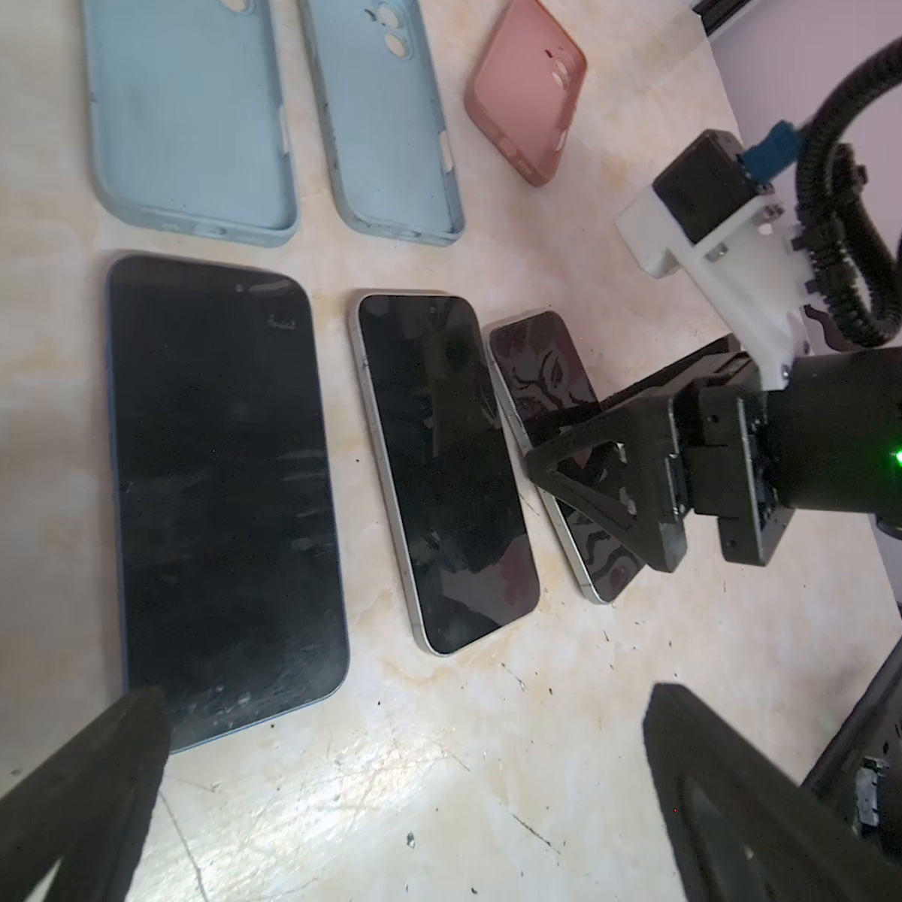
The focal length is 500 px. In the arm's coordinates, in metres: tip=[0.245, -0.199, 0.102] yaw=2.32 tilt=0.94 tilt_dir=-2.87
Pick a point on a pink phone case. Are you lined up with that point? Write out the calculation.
Pink phone case: at (526, 91)
Spot straight below the gripper: (258, 680)
Offset right in the image ≈ 0.155 m
Offset up in the image ≈ 0.337 m
Image right, in the arm's axes = (cos(yaw), sin(yaw)) = (cos(2.32), sin(2.32)) = (-0.681, 0.732)
Image up, in the arm's axes = (-sin(yaw), cos(yaw)) = (-0.732, -0.681)
Move = offset right × image right + offset up × image up = 0.155 × (-0.681, 0.732) + 0.337 × (-0.732, -0.681) = (-0.352, -0.116) m
Goal = tip + move = (0.245, -0.199) + (-0.352, -0.116) = (-0.107, -0.315) m
Distance to move = √((-0.352)² + (-0.116)²) = 0.371 m
Lined up (within 0.02 m)? 0.371 ≥ 0.02, so no
